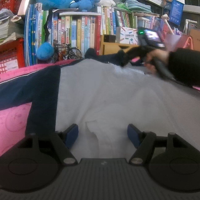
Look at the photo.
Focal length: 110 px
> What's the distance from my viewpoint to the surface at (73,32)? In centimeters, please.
45.6 centimeters
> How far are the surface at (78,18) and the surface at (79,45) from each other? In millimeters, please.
136 millimeters
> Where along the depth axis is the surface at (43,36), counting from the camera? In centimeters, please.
37.9 centimeters
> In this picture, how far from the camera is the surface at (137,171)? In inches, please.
1.9 inches
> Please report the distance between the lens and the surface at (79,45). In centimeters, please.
49.9 centimeters
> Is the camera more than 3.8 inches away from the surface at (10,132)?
yep
